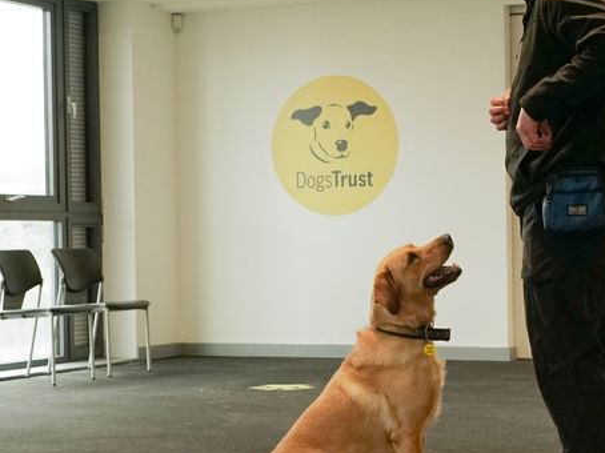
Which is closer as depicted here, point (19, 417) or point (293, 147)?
point (19, 417)

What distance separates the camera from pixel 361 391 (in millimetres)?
3559

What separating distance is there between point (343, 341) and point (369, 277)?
53 centimetres

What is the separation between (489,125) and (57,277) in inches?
135

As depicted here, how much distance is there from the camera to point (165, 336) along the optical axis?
34.0ft

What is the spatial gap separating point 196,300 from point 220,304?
0.22 meters

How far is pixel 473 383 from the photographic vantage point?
7982mm

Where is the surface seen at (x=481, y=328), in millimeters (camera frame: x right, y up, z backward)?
(1332, -758, -9509)

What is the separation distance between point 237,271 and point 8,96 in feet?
7.36

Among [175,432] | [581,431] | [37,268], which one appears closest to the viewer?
[581,431]

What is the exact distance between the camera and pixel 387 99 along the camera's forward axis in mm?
9803

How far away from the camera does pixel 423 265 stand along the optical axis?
3610 mm

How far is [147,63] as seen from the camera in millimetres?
10259

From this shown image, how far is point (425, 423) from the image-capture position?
3.53 metres

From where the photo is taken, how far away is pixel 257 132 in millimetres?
10240

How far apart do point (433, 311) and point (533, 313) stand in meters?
0.38

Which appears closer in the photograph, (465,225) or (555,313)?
(555,313)

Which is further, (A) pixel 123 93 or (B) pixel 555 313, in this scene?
(A) pixel 123 93

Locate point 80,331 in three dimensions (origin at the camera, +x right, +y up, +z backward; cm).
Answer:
(-172, -81, -1009)

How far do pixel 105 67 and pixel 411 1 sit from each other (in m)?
2.45

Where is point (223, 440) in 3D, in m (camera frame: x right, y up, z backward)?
(-0.35, -0.95, -5.76)

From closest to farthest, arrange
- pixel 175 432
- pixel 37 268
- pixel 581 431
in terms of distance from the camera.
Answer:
pixel 581 431, pixel 175 432, pixel 37 268

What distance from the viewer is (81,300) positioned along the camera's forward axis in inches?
387
